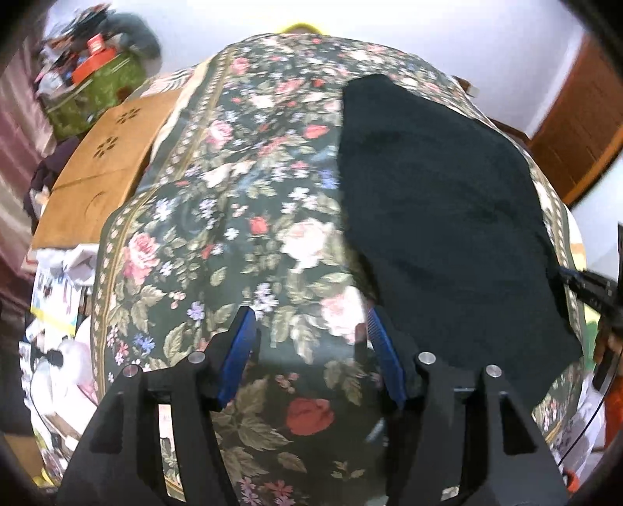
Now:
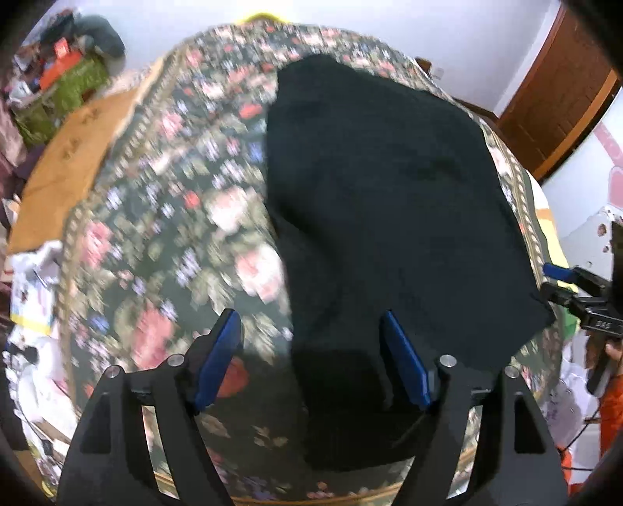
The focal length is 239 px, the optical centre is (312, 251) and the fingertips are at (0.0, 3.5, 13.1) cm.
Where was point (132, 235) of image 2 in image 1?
[185, 253]
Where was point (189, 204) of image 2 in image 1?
[257, 229]
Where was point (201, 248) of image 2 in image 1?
[276, 281]
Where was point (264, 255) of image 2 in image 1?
[350, 296]
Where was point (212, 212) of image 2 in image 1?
[284, 241]
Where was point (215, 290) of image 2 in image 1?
[296, 328]
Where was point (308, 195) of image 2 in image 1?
[384, 231]
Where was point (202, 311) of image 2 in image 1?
[281, 348]
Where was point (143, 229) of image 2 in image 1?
[197, 247]
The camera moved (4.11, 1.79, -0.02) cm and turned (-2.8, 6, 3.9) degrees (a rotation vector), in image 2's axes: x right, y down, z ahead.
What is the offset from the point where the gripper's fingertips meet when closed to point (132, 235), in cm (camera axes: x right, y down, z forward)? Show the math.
Match in image 1: (185, 253)
Lens distortion: too large to triangulate
Estimated depth ≈ 20.4 cm
Right of the camera ≈ -19.4 cm
Down from the camera ≈ -1.7 cm
From the fingertips = (right, down, depth) - fingertips = (-19.4, -1.7, 20.4) - (0.0, 3.5, 13.1) = (-19.4, -5.2, 7.3) cm
If I closed now, would that point be between the fingertips? no
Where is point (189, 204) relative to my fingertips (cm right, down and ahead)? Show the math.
Match in image 1: (257, 229)
Lens distortion: too large to triangulate
Estimated depth ≈ 19.4 cm
Right of the camera ≈ -11.2 cm
Down from the camera ≈ -4.3 cm
From the fingertips = (right, down, depth) - fingertips = (-11.2, -4.3, 19.4) - (0.0, 3.5, 13.1) = (-11.2, -7.8, 6.3) cm
If I closed now, would that point be between the fingertips? no
